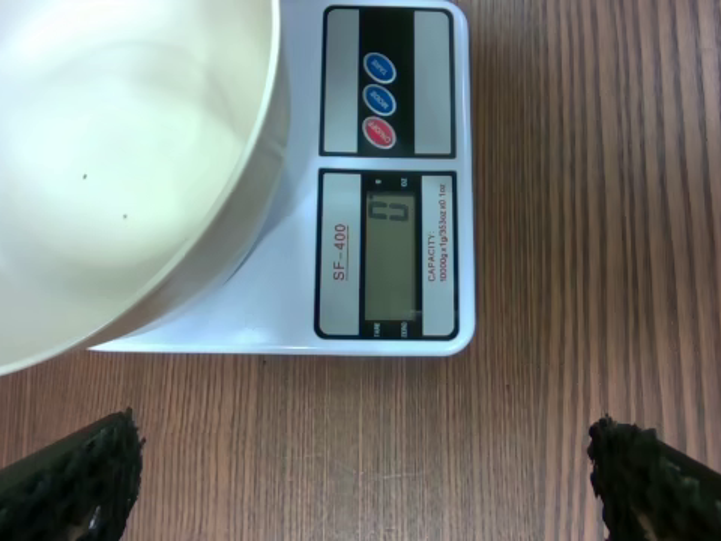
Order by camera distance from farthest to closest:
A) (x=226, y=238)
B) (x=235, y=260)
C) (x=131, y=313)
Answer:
(x=235, y=260), (x=226, y=238), (x=131, y=313)

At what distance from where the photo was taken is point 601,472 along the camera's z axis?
98 mm

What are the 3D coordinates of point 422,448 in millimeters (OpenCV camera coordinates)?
(26, 73, 197)

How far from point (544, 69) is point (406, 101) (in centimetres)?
6.7

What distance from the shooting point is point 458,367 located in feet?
0.657

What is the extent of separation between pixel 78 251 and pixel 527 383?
18.9 centimetres

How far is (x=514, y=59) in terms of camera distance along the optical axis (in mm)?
217

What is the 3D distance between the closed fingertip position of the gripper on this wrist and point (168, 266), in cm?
5.9

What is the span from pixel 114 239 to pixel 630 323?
8.34 inches

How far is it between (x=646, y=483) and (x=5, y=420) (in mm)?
254

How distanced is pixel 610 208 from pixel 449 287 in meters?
0.079

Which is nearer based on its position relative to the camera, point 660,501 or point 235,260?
point 660,501

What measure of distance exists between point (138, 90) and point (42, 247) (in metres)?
0.075

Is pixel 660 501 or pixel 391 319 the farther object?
pixel 391 319

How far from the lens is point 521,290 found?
0.662 ft

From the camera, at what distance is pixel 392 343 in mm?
187

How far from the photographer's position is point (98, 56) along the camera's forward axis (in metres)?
0.210

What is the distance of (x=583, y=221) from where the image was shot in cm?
20.3

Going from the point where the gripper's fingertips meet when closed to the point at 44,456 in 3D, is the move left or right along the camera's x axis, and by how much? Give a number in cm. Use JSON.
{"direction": "left", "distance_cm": 5.0}

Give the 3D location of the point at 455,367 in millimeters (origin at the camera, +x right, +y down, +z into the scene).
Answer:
(40, 40, 200)

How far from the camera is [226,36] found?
0.194m

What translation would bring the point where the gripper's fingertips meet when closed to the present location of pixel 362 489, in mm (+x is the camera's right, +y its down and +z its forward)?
(-1, 55, 103)

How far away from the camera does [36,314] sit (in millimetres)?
173

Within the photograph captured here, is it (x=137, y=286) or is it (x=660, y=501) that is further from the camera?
(x=137, y=286)

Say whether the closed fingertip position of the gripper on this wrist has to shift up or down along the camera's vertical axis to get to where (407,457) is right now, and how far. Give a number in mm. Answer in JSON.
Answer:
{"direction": "down", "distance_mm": 42}

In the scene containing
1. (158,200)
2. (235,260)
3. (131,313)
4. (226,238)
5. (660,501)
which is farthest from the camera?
(158,200)

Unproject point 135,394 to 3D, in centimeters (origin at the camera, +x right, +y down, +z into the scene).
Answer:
(-9.8, 5.4, 21.6)
